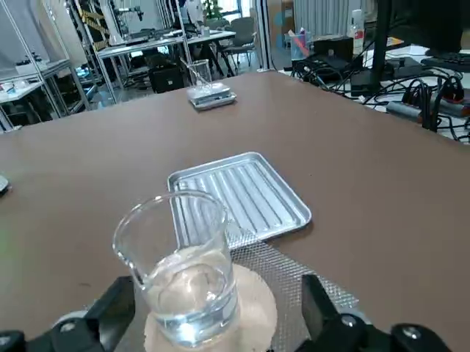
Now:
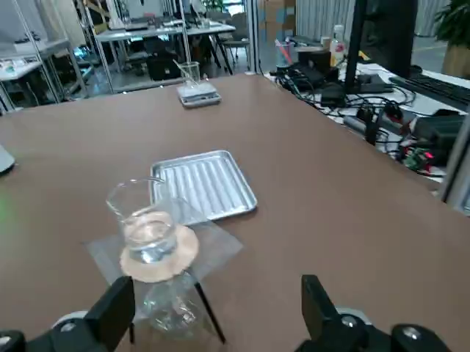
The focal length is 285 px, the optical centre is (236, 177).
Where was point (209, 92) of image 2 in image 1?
[223, 92]
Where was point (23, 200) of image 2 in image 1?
[15, 230]
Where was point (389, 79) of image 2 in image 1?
[422, 61]
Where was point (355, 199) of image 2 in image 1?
[440, 200]
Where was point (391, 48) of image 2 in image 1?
[430, 21]
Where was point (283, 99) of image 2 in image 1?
[308, 92]
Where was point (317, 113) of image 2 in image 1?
[353, 103]
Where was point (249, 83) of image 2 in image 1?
[264, 80]
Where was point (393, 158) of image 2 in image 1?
[469, 145]
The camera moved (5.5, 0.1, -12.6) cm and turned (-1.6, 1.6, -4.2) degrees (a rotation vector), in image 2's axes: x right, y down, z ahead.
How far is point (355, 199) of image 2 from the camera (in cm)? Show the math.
In image 1: (440, 200)
Lens distortion: small
Corrected for the turn = (440, 200) rotated by (1.6, -1.6, 4.2) degrees = (426, 206)
Parallax in x = 426 - 355 = 71 px
Pixels from centre = 426 - 236 = 190 px
Depth = (focal length · move right - pixels from centre · move ahead) / parallax = (285 · 5.5 - 190 · (-12.6)) / 71 = (1567.5 - (-2394)) / 71 = 3961.5 / 71 = 55.8 cm
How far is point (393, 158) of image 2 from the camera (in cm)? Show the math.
In image 1: (469, 145)
Lens distortion: small
Corrected for the turn = (469, 145) rotated by (1.6, -1.6, 4.2) degrees = (459, 154)
Parallax in x = 459 - 393 = 66 px
Pixels from centre = 459 - 236 = 223 px
Depth = (focal length · move right - pixels from centre · move ahead) / parallax = (285 · 5.5 - 223 · (-12.6)) / 66 = (1567.5 - (-2809.8)) / 66 = 4377.3 / 66 = 66.3 cm
